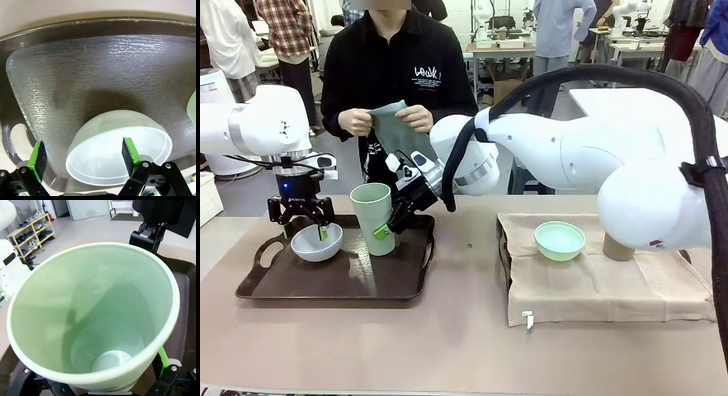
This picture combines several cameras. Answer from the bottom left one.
In the depth comparison of pixel column 90, row 210 and the tall mint green cup at column 91, row 310, the closer one is the tall mint green cup at column 91, row 310.
From the viewpoint of this photo, pixel column 119, row 235 is 248.2 centimetres away.
The range from the camera to pixel column 177, row 226 is 15.3 centimetres.
